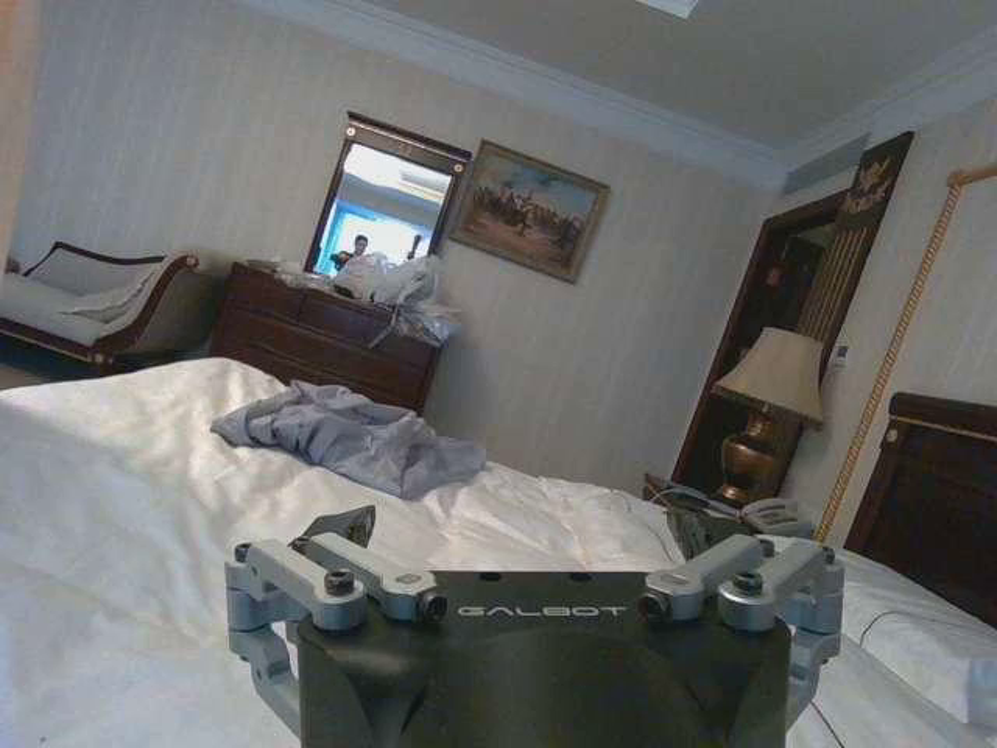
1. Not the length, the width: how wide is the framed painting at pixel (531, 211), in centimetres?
77.2 centimetres wide.
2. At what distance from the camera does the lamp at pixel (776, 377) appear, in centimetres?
About 232.5 centimetres.
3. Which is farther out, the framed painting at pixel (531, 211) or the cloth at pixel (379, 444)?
The framed painting is farther.
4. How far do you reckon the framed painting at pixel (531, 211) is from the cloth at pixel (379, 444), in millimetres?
My estimate is 2705 millimetres.
